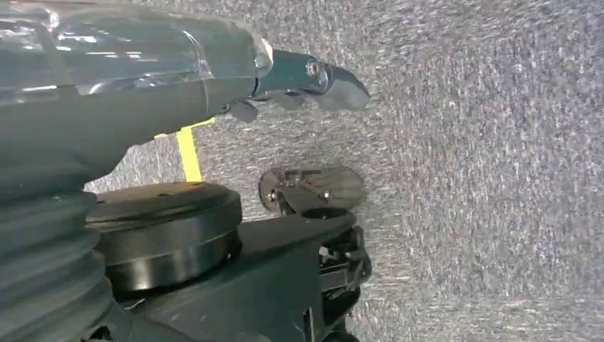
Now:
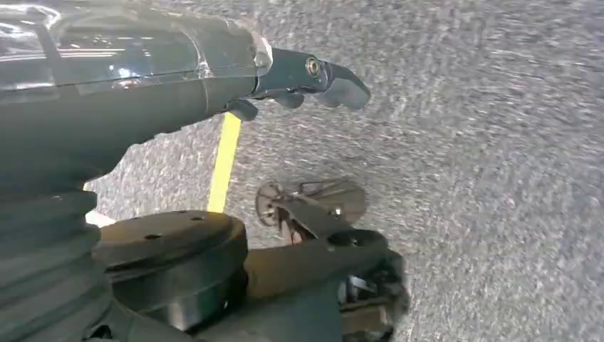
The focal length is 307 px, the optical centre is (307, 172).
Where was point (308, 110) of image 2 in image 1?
hidden
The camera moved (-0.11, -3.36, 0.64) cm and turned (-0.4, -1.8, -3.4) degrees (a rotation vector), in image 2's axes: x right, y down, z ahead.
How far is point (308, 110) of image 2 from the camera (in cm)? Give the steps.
Same point in image 1: hidden, so can't triangulate
Depth by eye: about 47.3 cm
